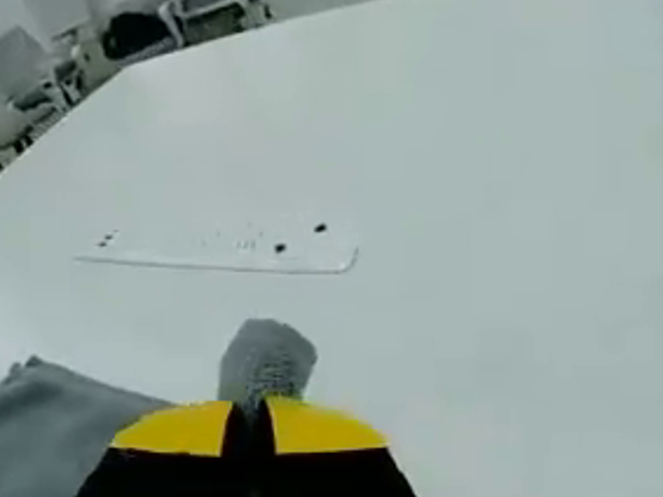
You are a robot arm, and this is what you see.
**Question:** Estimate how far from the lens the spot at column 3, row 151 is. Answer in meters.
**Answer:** 2.777 m, roughly.

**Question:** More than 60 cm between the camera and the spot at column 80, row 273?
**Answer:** no

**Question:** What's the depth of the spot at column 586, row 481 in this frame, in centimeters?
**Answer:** That's 18.3 cm.

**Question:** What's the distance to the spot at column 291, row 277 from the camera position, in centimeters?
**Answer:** Approximately 34.3 cm.

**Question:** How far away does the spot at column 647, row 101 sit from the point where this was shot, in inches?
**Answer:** About 13.8 in.

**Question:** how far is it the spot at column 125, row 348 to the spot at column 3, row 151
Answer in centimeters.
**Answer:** roughly 325.5 cm

